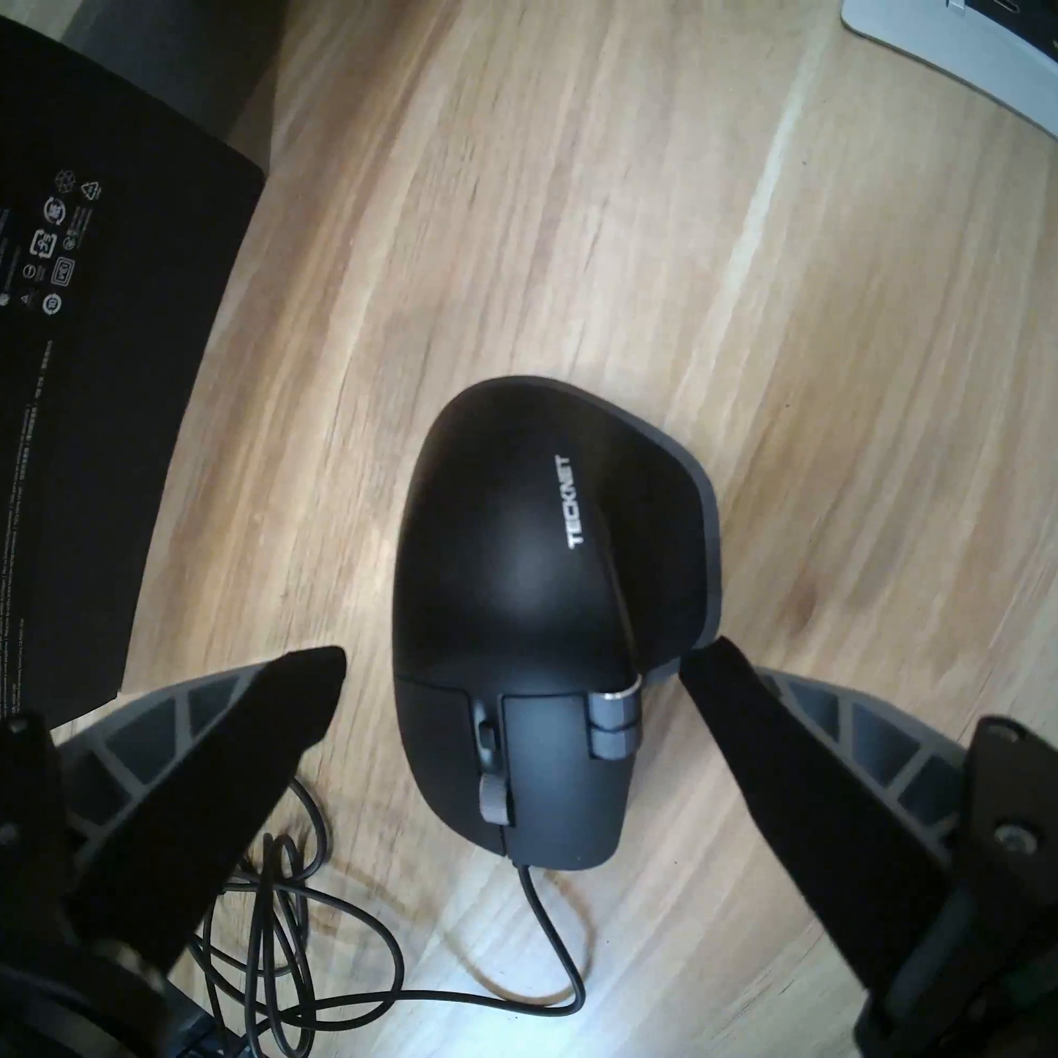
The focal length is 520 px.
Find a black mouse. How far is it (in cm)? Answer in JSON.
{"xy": [556, 575], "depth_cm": 9.6}
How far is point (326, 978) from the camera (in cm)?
18.2
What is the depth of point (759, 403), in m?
0.122
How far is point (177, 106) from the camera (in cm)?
16.0
